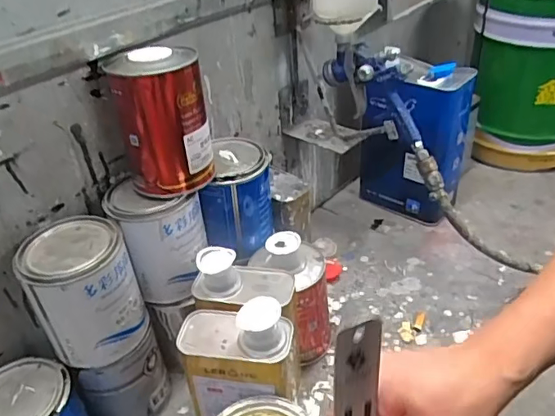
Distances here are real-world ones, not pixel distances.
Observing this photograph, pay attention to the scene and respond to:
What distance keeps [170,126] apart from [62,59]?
0.121 meters

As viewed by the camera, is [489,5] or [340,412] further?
[489,5]

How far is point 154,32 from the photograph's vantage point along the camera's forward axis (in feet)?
1.867

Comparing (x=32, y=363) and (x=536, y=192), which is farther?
(x=536, y=192)

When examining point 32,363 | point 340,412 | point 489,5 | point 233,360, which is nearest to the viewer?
point 340,412

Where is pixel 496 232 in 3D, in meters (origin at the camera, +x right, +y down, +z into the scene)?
(0.397, 0.044, 0.924)

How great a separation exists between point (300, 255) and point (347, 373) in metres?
0.374

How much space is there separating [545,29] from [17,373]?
0.989 meters

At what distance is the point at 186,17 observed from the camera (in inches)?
23.69

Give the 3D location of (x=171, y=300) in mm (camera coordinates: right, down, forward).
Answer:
(-131, 114, 630)

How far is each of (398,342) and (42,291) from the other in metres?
0.475

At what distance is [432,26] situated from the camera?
3.815ft

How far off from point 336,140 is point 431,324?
1.033 ft

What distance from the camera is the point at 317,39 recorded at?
2.768ft

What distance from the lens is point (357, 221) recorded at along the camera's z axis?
973mm

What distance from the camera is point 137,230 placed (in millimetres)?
567

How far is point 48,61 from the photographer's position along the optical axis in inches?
19.32

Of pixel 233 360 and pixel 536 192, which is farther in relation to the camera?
pixel 536 192

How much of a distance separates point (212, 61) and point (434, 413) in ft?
1.734

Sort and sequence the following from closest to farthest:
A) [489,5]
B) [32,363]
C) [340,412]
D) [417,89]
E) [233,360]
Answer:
[340,412], [233,360], [32,363], [417,89], [489,5]

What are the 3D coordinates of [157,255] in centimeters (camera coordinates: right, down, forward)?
(-13.9, 5.6, 59.1)

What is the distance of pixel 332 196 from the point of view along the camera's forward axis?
1044mm

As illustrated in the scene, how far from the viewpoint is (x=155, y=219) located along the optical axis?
55.9 centimetres
